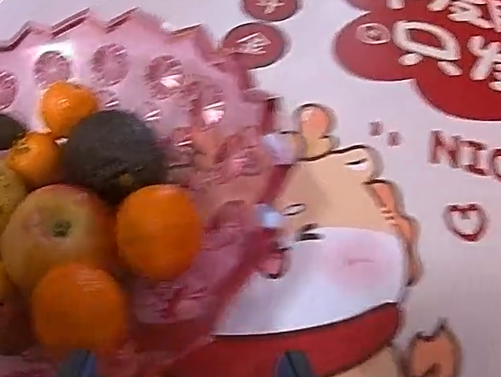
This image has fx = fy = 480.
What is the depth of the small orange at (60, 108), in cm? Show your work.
True span ≈ 3.4 cm
Edges: (44, 122), (85, 88)
Apparent span = √((85 - 44)² + (122 - 88)²) = 53 px
Depth = focal length · true span / apparent span = 480 · 3.4 / 53 = 30.8 cm
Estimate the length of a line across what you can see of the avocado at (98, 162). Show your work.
True span ≈ 5.6 cm
Edges: (65, 178), (154, 136)
Apparent span = √((154 - 65)² + (178 - 136)²) = 98 px
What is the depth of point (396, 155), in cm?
30.2
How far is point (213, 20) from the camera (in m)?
0.400
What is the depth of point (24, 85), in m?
0.325
